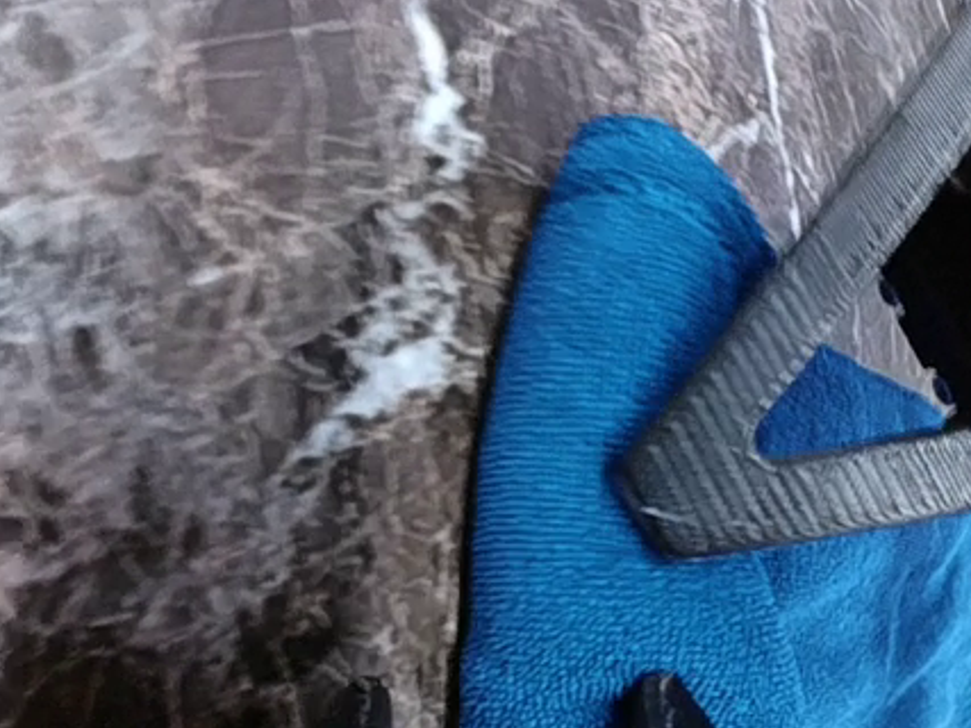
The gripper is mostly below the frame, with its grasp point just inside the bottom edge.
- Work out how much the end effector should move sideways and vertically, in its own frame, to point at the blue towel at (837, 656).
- 7.7 centimeters right, then 5.5 centimeters down
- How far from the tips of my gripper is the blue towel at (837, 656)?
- approx 10.7 centimeters
